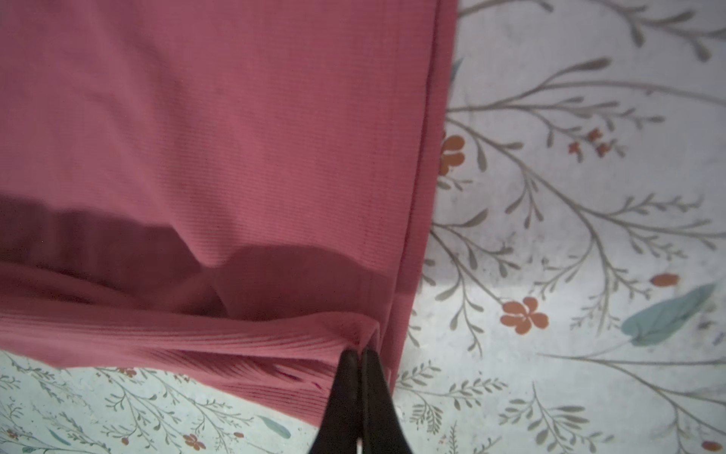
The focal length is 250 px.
Q: What depth does the camera see point (556, 358) at?
A: Around 11.4 cm.
Q: Could you estimate how far point (101, 28) is from the camera?
A: 9.5 cm, roughly.
Q: Given 8 cm, is point (563, 289) nearer the camera than that?
A: No
Q: Say the depth of point (572, 353).
A: Roughly 11.2 cm.
